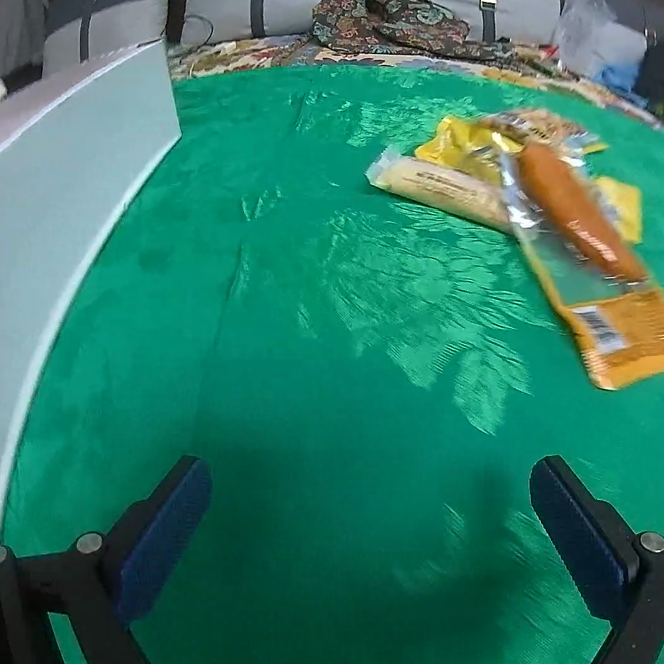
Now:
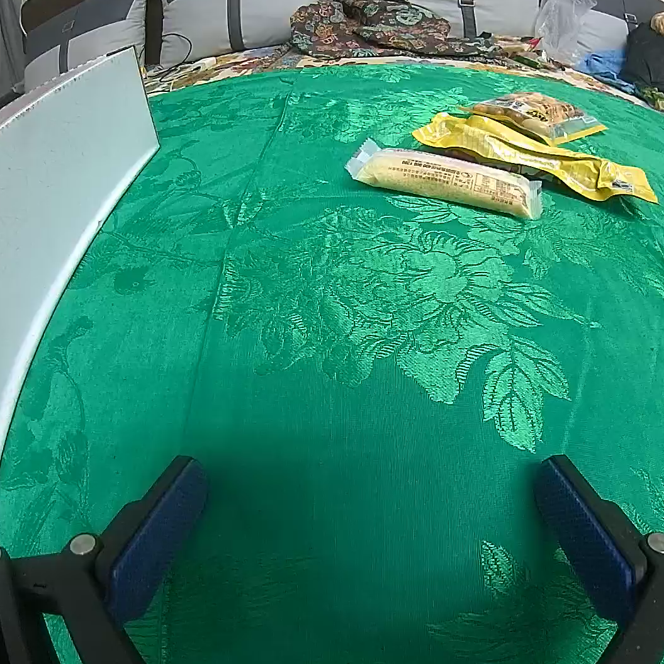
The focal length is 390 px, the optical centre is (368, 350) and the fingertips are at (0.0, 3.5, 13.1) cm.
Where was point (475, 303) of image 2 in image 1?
[457, 305]
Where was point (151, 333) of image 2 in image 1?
[169, 315]
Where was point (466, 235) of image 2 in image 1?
[456, 244]
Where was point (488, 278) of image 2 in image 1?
[471, 284]
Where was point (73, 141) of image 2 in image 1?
[107, 128]
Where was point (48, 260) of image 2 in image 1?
[76, 237]
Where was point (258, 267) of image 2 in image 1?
[271, 259]
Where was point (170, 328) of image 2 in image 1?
[187, 310]
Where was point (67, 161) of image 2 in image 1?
[100, 146]
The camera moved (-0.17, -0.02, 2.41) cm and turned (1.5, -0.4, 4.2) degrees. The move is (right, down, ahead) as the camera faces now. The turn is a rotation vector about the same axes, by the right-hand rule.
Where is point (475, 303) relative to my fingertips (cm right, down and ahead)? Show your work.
In image 1: (457, 305)
Lens distortion: small
With the camera's turn undone = (457, 305) rotated by (-1.5, 0.4, -4.2) degrees = (456, 309)
Parallax in x = 456 - 475 = -19 px
Pixels from centre = 456 - 368 = 88 px
Depth = (focal length · move right - pixels from centre · move ahead) / parallax = (390 · (-0.17) - 88 · 2.41) / (-19) = (-66.3 - 212.08) / (-19) = -278.38 / (-19) = 14.7 cm
Right of the camera = (x - centre x) · depth / focal length = (475 - 368) · 14.7 / 390 = 4.0 cm
Down from the camera = (y - centre y) · depth / focal length = (303 - 350) · 14.7 / 390 = -1.8 cm
From the fingertips = (right, down, depth) - fingertips = (4.0, -1.8, 14.7) - (0.0, 3.5, 13.1) = (4.0, -5.3, 1.6) cm
Would closing now pinch that exact spot? no
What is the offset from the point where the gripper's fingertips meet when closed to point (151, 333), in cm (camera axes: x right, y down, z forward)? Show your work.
In image 1: (169, 315)
Lens distortion: too large to triangulate
Depth ≈ 14.7 cm
Right of the camera ≈ -9.2 cm
Down from the camera ≈ -0.7 cm
From the fingertips = (right, down, depth) - fingertips = (-9.2, -0.7, 14.7) - (0.0, 3.5, 13.1) = (-9.2, -4.2, 1.6) cm
Would closing now pinch that exact spot? no
